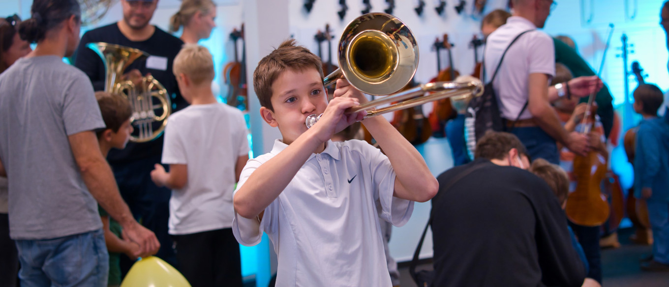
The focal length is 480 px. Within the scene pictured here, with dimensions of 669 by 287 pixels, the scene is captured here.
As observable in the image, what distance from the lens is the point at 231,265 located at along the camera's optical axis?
9.28 ft

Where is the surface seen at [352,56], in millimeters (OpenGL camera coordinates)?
(53, 252, -1405)

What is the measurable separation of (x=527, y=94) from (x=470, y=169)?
112 centimetres

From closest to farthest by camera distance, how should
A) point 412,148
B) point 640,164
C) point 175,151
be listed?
point 412,148
point 175,151
point 640,164

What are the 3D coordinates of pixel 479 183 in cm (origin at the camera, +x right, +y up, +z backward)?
(62, -17, -206)

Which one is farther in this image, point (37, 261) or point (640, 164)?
point (640, 164)

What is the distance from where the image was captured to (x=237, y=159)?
2.89 meters

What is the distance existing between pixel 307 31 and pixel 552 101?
98.3 inches

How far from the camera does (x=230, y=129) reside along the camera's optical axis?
9.22 ft

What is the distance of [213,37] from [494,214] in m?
3.48

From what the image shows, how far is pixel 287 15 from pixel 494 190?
1.67 meters

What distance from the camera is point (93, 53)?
3506mm

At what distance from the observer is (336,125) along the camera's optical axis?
4.28ft

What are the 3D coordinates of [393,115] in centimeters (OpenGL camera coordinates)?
(56, 27, -455)

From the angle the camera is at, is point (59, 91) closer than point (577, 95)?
Yes

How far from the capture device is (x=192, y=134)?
274 centimetres

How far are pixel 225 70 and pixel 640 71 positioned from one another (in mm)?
4180

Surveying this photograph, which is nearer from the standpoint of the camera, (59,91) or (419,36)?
(59,91)

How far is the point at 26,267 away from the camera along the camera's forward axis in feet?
7.06

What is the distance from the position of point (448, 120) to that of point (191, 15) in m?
2.60

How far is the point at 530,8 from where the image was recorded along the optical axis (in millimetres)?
3186

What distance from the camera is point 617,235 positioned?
5496 millimetres

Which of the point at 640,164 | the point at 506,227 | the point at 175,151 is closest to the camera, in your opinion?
the point at 506,227
